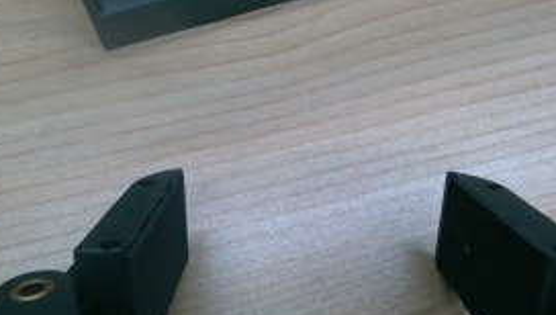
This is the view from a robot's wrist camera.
the spot at (483, 88) vs the spot at (364, 273) farther ... spot at (483, 88)
depth of the spot at (174, 158) (cm) ... 12.1
camera range to the spot at (166, 62) (cm) ... 13.9
far object the spot at (43, 131) vs the spot at (107, 242) ... spot at (43, 131)
depth of the spot at (56, 23) (cm) ... 14.7
